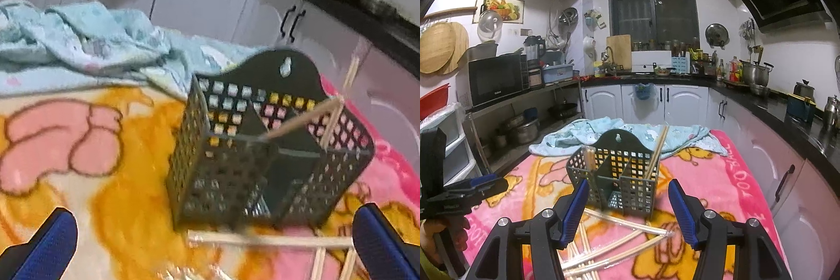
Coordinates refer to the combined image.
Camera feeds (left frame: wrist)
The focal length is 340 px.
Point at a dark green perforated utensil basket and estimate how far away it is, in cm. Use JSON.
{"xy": [266, 156], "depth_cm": 27.4}
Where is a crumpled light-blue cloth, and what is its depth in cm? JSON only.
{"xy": [56, 45], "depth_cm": 45.3}
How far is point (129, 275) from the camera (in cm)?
24.4
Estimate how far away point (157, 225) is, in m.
0.296
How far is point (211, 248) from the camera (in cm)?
29.1
